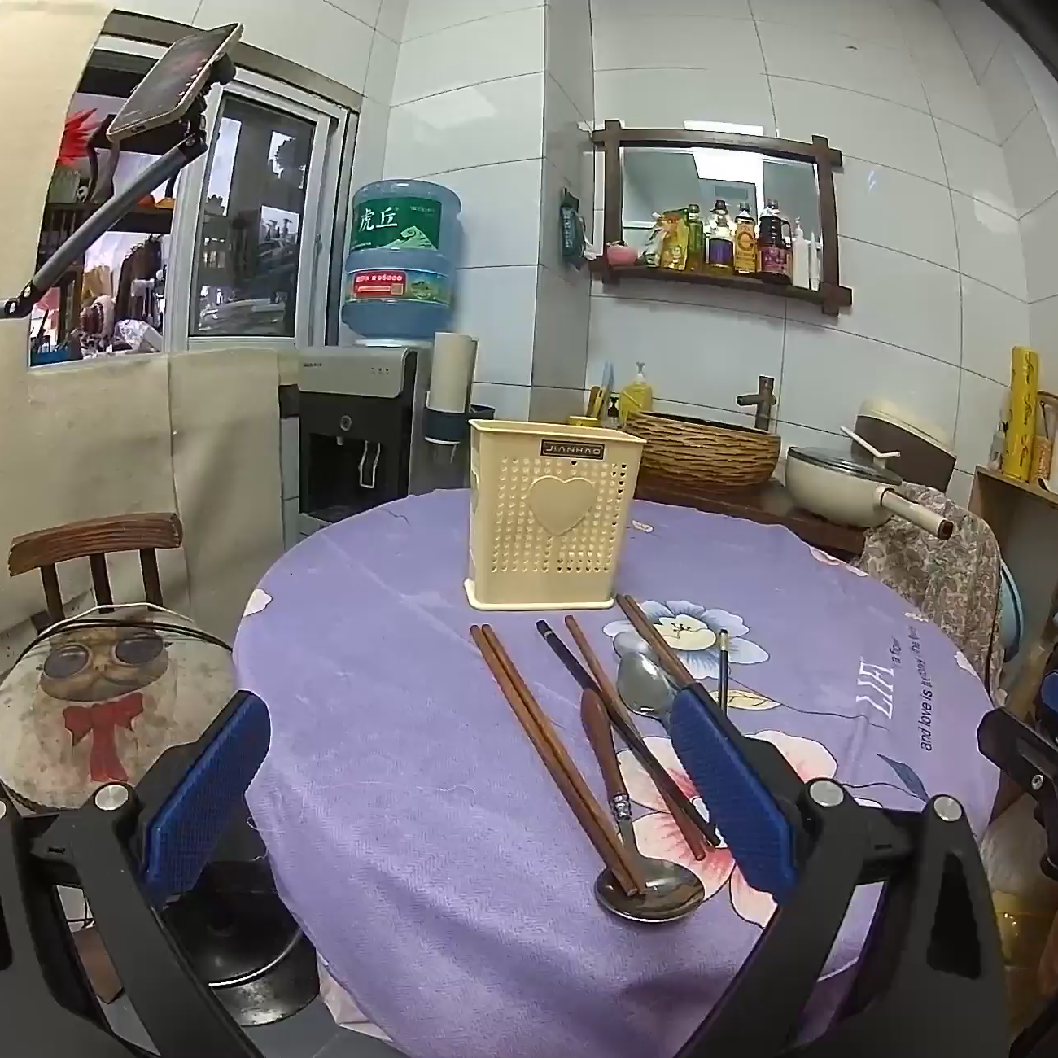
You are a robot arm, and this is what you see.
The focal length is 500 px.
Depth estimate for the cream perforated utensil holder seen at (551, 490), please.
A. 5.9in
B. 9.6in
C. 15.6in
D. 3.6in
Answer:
C
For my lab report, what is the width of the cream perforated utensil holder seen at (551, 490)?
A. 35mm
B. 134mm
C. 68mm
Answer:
B
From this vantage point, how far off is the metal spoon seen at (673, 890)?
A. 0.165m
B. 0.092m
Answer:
A
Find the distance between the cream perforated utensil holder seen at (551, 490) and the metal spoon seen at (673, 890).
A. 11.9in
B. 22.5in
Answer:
A
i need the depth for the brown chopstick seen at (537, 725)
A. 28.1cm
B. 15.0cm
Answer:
A
